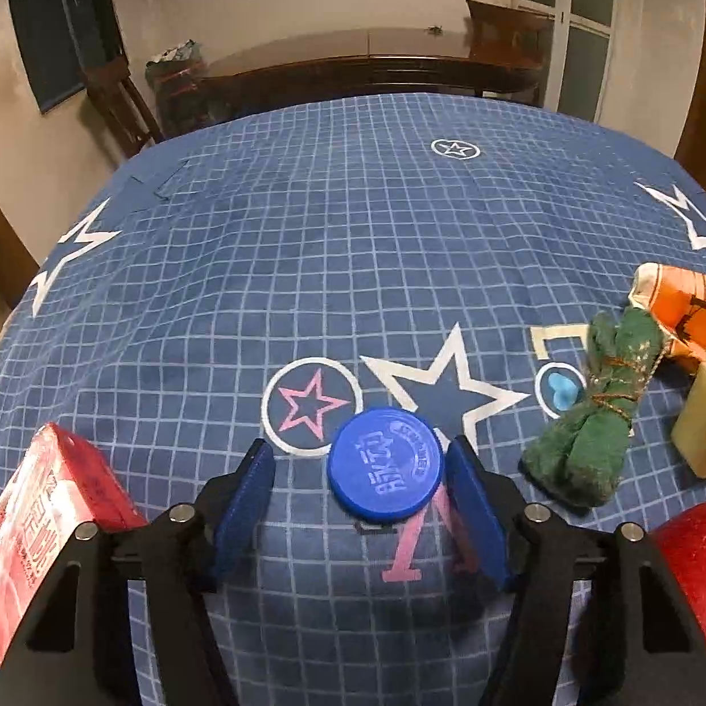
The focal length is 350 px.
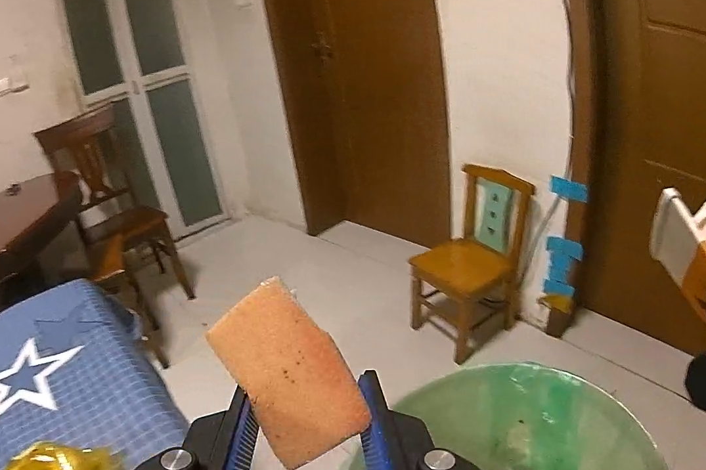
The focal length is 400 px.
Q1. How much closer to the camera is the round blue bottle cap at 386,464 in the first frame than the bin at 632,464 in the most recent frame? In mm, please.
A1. 75 mm

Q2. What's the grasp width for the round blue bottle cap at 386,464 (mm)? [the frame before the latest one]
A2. About 40 mm

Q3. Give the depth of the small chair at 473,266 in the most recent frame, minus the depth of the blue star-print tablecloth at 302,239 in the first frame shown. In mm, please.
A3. 904 mm

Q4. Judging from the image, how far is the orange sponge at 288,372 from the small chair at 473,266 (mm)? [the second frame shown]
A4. About 1118 mm

